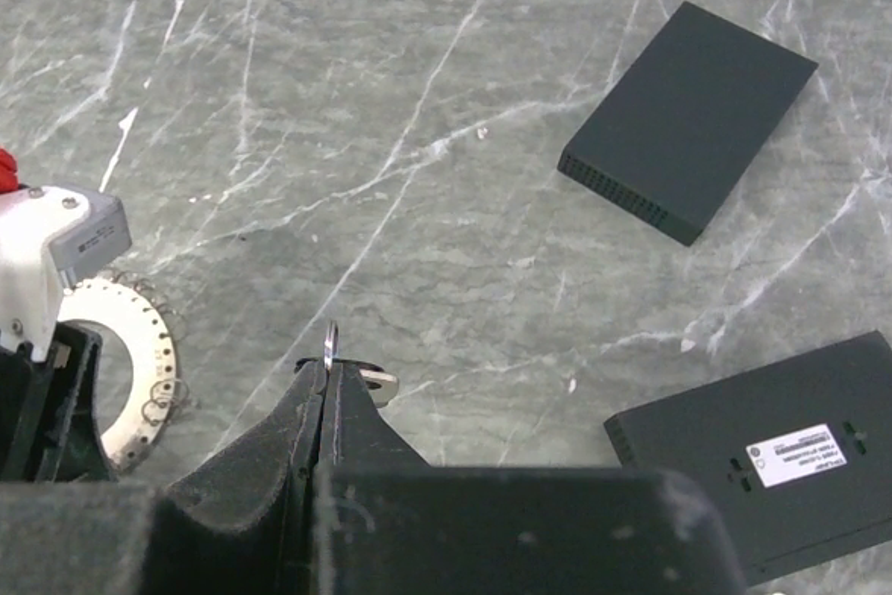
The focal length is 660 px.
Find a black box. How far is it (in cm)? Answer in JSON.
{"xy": [660, 152], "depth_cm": 42.1}
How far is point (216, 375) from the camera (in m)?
0.41
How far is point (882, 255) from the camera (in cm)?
40.8
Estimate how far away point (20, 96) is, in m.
0.51
